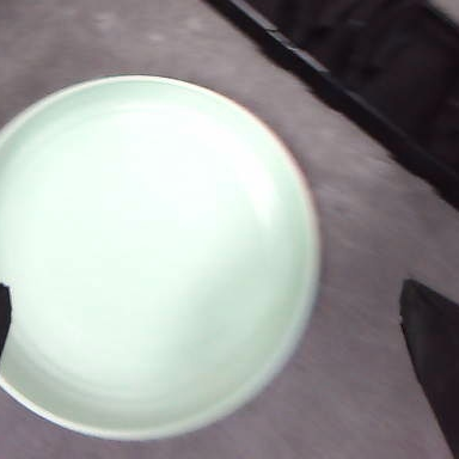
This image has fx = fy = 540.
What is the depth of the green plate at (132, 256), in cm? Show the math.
Actual size ~ 20.6 cm
Opposite edges: (47, 95), (225, 415)
Size in the image = sqrt((225 - 47)**2 + (415 - 95)**2) = 366 px
Distance from the camera = focal length * actual size / size in the image = 540 * 20.6 / 366 = 30.4 cm
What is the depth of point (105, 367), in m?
0.30
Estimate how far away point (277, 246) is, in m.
0.34
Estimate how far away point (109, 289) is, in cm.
31.9
